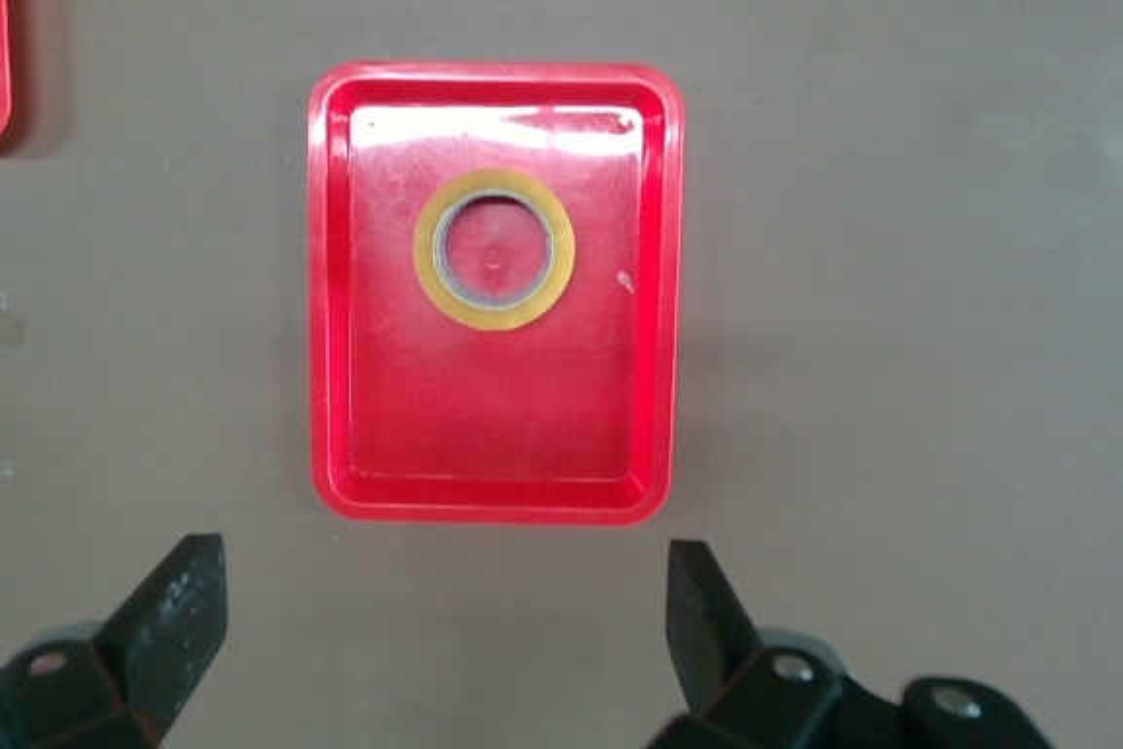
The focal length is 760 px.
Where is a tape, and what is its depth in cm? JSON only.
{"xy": [488, 315], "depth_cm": 54.1}
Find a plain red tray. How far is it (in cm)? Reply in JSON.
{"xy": [445, 418], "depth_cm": 58.2}
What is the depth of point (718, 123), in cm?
55.6
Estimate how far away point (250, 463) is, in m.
0.590
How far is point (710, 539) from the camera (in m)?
0.587
